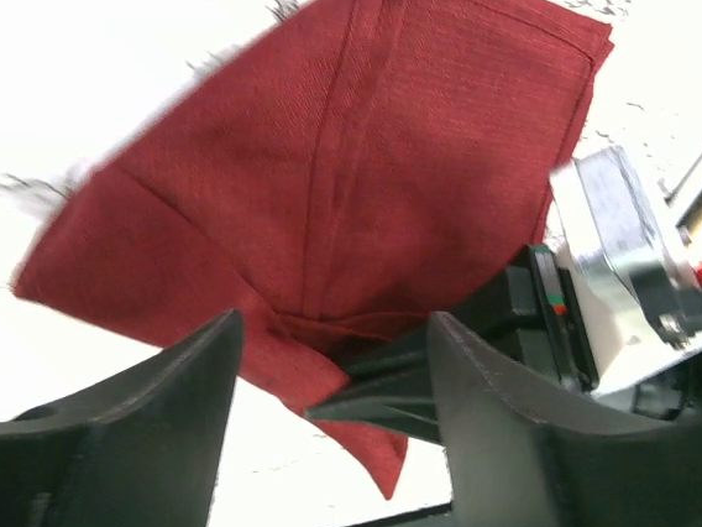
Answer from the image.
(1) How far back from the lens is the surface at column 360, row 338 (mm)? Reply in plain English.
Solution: 255 millimetres from the camera.
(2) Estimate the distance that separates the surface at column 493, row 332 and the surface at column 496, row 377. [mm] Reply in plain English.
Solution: It's about 103 millimetres.
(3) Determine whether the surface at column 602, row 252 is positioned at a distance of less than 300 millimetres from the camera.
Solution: Yes
